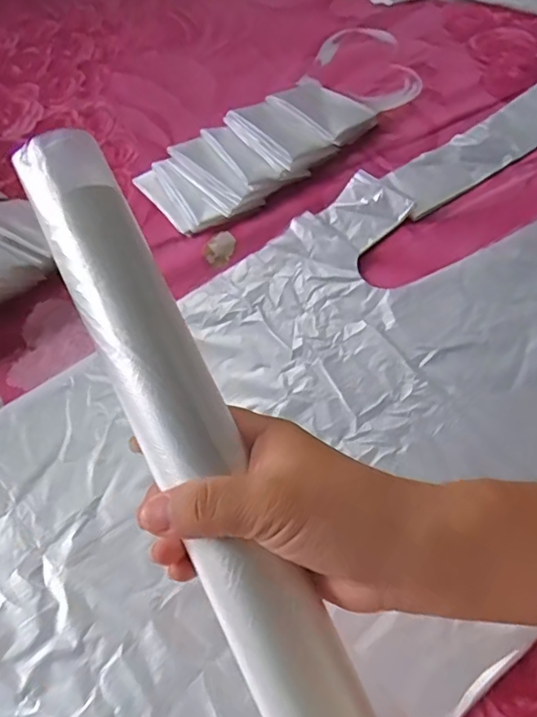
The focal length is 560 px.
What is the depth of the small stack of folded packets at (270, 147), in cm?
46.8
